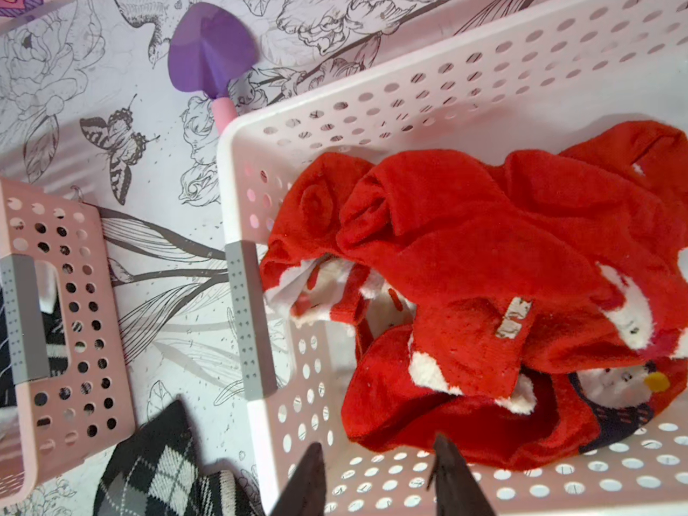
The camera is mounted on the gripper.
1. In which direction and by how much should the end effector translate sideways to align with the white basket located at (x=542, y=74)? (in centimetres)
9.5cm to the right
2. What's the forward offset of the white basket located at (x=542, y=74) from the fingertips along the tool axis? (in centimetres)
approximately 17.6cm
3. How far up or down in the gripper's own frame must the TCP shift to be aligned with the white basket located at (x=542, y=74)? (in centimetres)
8.2cm up
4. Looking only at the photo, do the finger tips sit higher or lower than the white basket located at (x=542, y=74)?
lower
